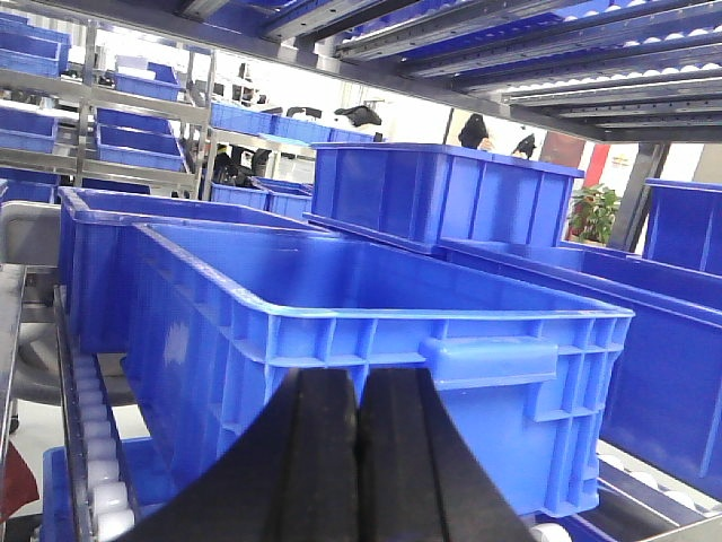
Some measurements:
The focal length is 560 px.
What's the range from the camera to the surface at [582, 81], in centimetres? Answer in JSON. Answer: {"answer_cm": 109.5}
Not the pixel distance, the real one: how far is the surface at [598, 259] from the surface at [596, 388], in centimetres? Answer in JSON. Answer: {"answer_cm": 64.9}
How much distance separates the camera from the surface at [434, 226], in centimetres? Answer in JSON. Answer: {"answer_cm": 86.9}
